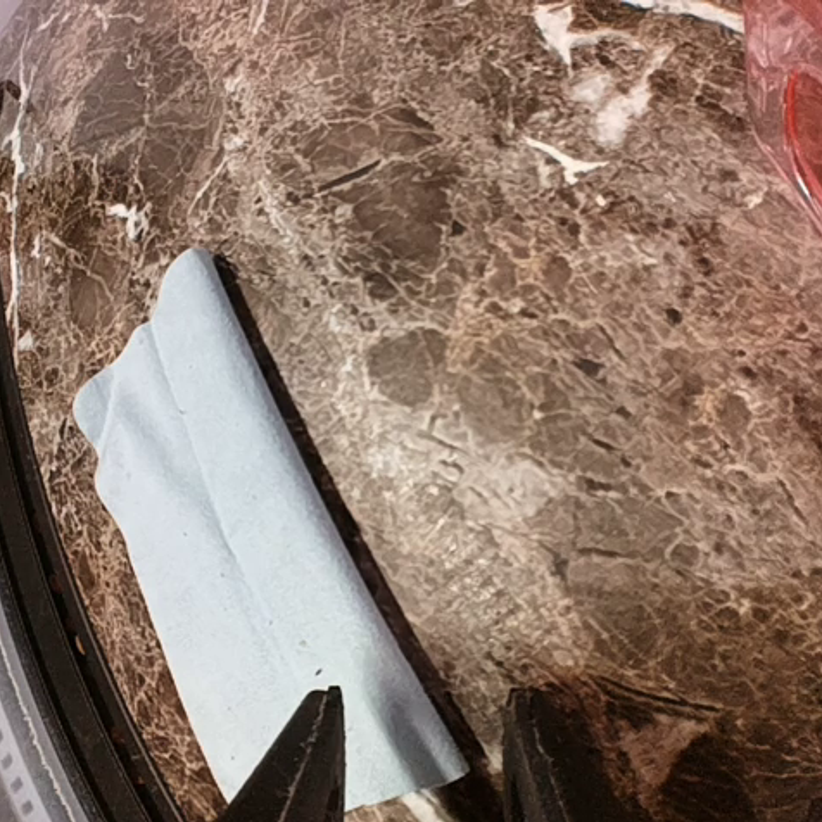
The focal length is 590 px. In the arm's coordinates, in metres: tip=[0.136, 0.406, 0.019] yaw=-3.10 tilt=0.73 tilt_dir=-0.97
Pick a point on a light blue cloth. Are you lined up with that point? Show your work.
Light blue cloth: at (263, 612)
Spot straight below the gripper: (448, 699)
Gap right in the image ~ -0.043 m
Gap up in the image ~ 0.013 m
Image right, in the arm's axes = (cos(yaw), sin(yaw)) = (cos(-3.10), sin(-3.10)) = (-0.999, -0.042)
Image up, in the arm's axes = (-sin(yaw), cos(yaw)) = (0.042, -0.999)
Move = gap right * image right + gap up * image up = -0.043 * (-0.999, -0.042) + 0.013 * (0.042, -0.999) = (0.044, -0.011) m
New position = tip + move = (0.136, 0.406) + (0.044, -0.011) = (0.180, 0.395) m
Length of the move = sqrt(0.044**2 + (-0.011)**2) = 0.045 m
Lined up (within 0.02 m)? 0.045 >= 0.02, so no
